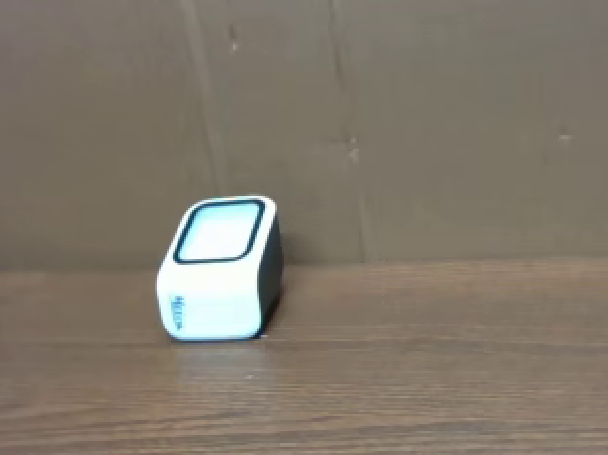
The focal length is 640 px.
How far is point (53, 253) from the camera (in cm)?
76.2
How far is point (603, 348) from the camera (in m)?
0.457
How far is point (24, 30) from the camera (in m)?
0.640
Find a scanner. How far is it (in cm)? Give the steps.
Pixel: (218, 267)
Edges: (159, 269), (283, 269)
Size in pixels = 283 - 159 = 124 px
Physical size ≈ 10.9 cm
Depth = focal length · physical size / size in pixels = 640 · 10.9 / 124 = 56.3 cm
